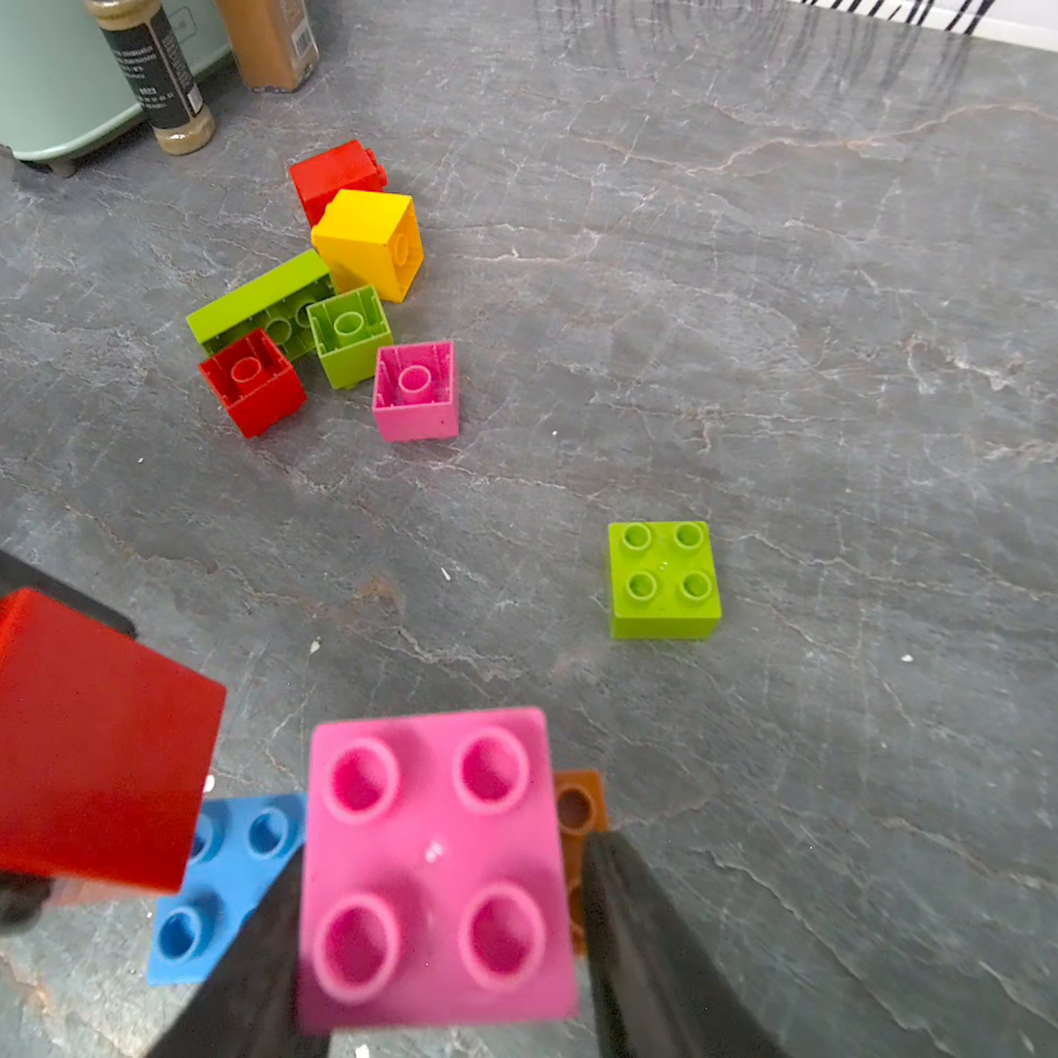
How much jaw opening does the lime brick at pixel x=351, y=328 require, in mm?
Best guess: 34mm.

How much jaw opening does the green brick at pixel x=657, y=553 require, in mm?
Best guess: 31mm.

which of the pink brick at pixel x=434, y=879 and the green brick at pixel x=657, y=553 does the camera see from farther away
The green brick lies farther out.

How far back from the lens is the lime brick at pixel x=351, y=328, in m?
0.264m.

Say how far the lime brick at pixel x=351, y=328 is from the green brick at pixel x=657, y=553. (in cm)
roughly 16.1cm

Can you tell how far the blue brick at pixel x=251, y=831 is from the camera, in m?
Around 0.122m.

